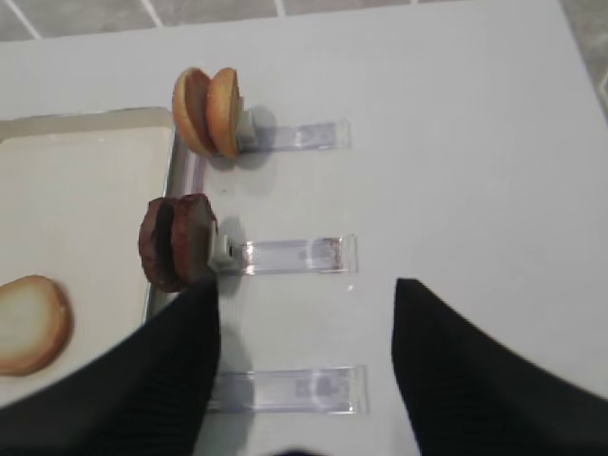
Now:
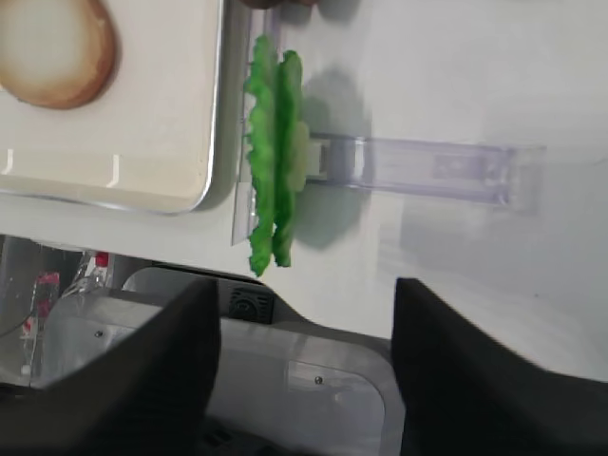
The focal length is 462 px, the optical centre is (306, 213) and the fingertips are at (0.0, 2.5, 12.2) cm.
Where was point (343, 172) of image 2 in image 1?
[232, 400]
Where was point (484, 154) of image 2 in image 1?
[327, 375]
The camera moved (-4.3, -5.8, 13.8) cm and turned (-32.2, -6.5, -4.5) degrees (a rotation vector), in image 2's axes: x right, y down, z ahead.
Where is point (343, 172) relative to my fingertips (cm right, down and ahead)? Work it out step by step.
Match in image 1: (232, 400)
Lens distortion: small
Corrected for the turn = (232, 400) rotated by (32.2, 6.5, 4.5) degrees = (285, 126)
Parallax in x = 285 - 343 = -58 px
Pixels from centre = 285 - 306 = -21 px
Depth = (focal length · move right - pixels from centre · move ahead) / parallax = (462 · (-4.3) - (-21) · 13.8) / (-58) = (-1986.6 - (-289.8)) / (-58) = -1696.8 / (-58) = 29.3 cm
Right of the camera = (x - centre x) · depth / focal length = (343 - 306) · 29.3 / 462 = 2.3 cm
Down from the camera = (y - centre y) · depth / focal length = (172 - 213) · 29.3 / 462 = -2.6 cm
Offset = (right, down, depth) - fingertips = (2.3, -2.6, 29.3) - (0.0, 2.5, 12.2) = (2.3, -5.1, 17.1) cm
If I closed now, would that point be between the fingertips? no
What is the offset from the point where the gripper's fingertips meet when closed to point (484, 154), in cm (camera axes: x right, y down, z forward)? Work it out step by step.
Match in image 1: (327, 375)
Lens distortion: small
Corrected for the turn = (327, 375) rotated by (32.2, 6.5, 4.5) degrees = (378, 111)
Parallax in x = 378 - 484 = -106 px
Pixels from centre = 378 - 306 = 72 px
Depth = (focal length · move right - pixels from centre · move ahead) / parallax = (462 · (-4.3) - 72 · 13.8) / (-106) = (-1986.6 - 993.6) / (-106) = -2980.2 / (-106) = 28.1 cm
Right of the camera = (x - centre x) · depth / focal length = (484 - 306) · 28.1 / 462 = 10.8 cm
Down from the camera = (y - centre y) · depth / focal length = (154 - 213) · 28.1 / 462 = -3.6 cm
Offset = (right, down, depth) - fingertips = (10.8, -3.6, 28.1) - (0.0, 2.5, 12.2) = (10.8, -6.1, 15.9) cm
If I closed now, would that point be between the fingertips? no
